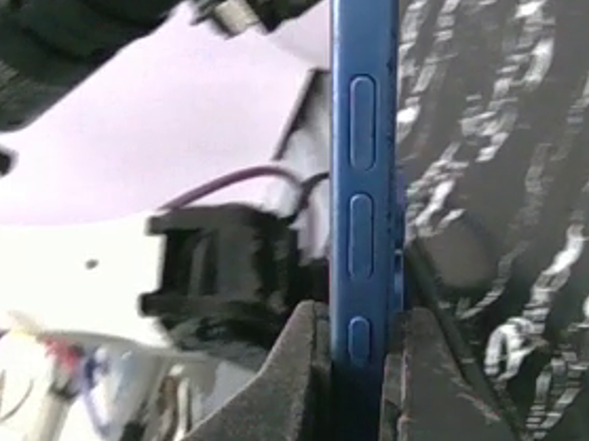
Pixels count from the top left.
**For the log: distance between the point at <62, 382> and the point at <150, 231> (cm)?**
The distance separating the point at <62, 382> and the point at <150, 231> is roughly 105.5 centimetres.

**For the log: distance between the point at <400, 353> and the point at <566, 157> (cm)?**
The distance separating the point at <400, 353> and the point at <566, 157> is roughly 34.2 centimetres.

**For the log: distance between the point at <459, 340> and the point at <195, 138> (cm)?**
The distance separating the point at <459, 340> and the point at <195, 138> is roughly 39.1 centimetres.

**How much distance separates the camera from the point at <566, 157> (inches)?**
The range from the camera to the point at <566, 157> is 17.0 inches.

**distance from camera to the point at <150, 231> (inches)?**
From the viewpoint of this photo, the point at <150, 231> is 20.5 inches away.

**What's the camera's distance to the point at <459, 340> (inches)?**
The point at <459, 340> lies at roughly 19.3 inches from the camera.

